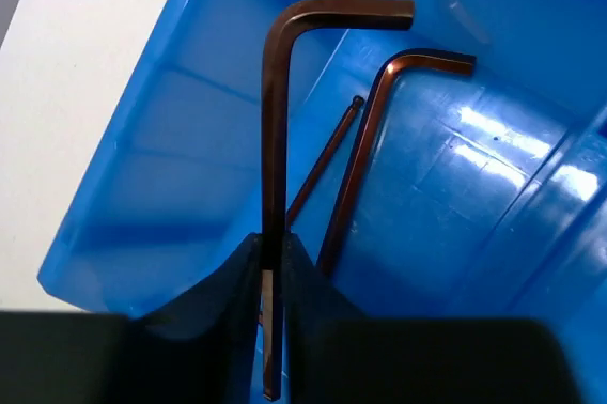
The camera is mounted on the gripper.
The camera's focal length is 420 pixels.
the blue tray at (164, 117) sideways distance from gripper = Left by 48 millimetres
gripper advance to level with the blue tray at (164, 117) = 56 millimetres
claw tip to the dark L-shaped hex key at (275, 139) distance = 41 millimetres
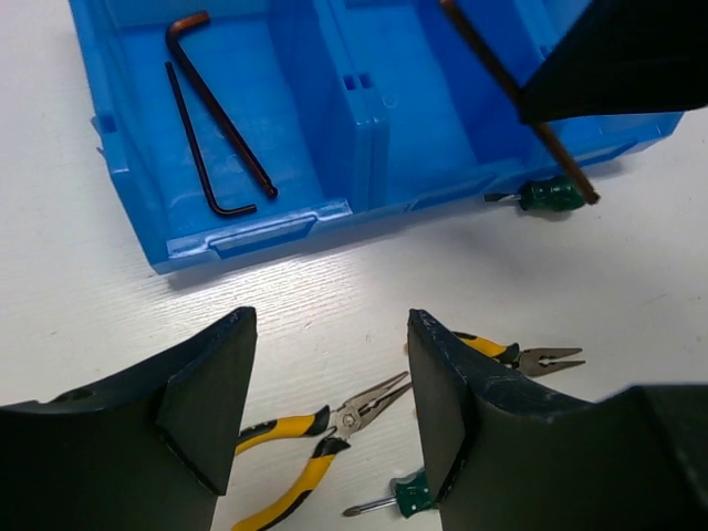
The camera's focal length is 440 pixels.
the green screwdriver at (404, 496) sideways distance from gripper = Right by 47 millimetres
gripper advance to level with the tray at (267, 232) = 126 millimetres
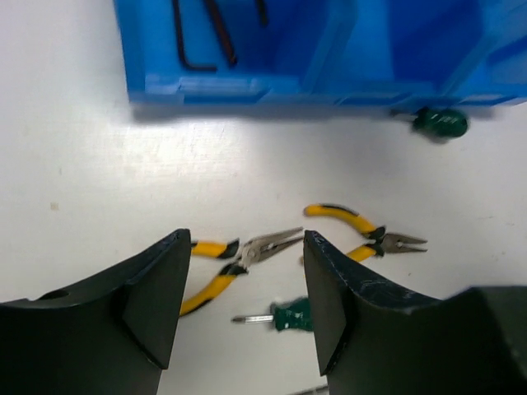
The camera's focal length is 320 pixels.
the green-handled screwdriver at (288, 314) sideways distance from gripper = Right by 35 millimetres
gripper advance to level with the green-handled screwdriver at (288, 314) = 28 millimetres
